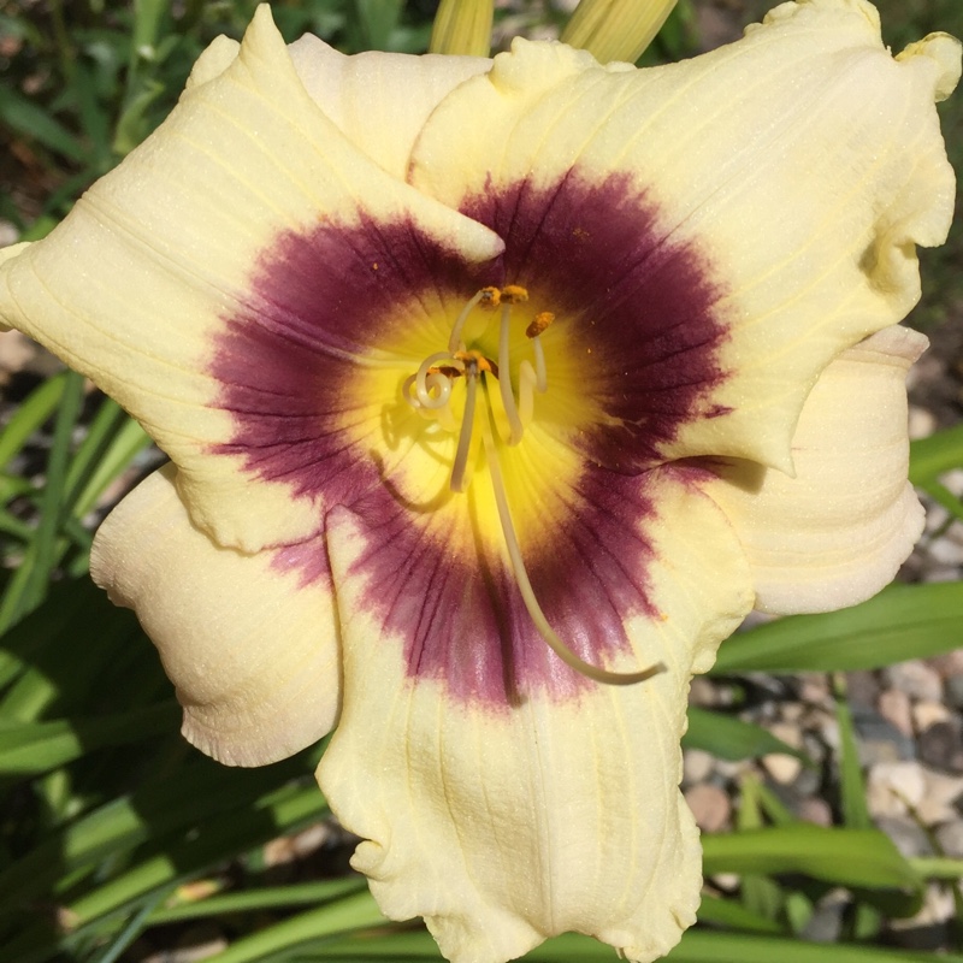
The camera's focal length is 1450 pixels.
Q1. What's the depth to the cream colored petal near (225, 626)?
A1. ~8.5 inches

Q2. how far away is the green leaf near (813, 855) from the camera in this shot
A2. ~11.3 inches

